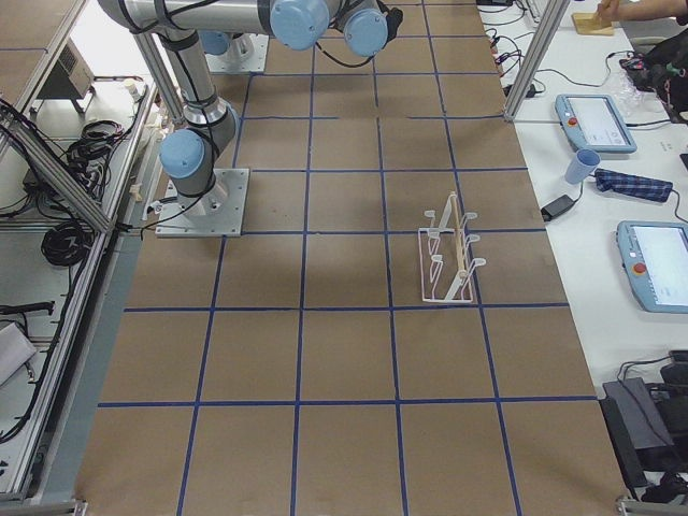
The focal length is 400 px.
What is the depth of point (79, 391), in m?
1.73
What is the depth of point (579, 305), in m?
1.14
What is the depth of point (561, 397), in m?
0.95
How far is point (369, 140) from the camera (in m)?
1.37
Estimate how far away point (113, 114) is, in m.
2.39
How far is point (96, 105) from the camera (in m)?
2.42
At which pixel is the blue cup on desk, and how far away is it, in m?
(585, 160), 1.308 m
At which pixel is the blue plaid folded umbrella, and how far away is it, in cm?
(659, 190), 130.4 cm
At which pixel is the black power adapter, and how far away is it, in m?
(562, 203), 1.299 m
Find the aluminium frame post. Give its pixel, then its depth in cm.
(531, 66), 121.8 cm
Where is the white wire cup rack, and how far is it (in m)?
(447, 266), 1.118 m
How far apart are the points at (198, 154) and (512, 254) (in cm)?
90.7
